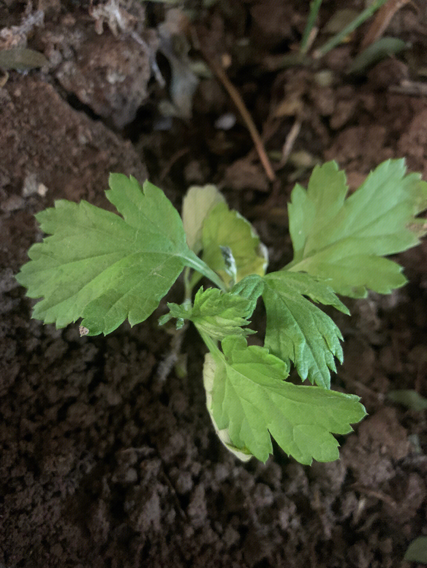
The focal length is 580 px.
Would you mind estimating how wide the brown dry twig at (242, 112) is? -> Approximately 3 millimetres
Using depth, how far is the plant stem at (204, 270) from the unfurling young leaf at (107, 257)? -> Approximately 29 millimetres
Compute the real length of the brown dry twig at (242, 112). -> Approximately 56 millimetres
Which is further into the scene, the pale yellowish-green leaf at (233, 241) or the small serrated leaflet at (274, 405)? -> The pale yellowish-green leaf
How wide does the hand have to open to take the unfurling young leaf at (107, 257)? -> Approximately 37 millimetres
How wide is the pale yellowish-green leaf at (233, 241) where the fingers would close on it? -> Approximately 18 millimetres
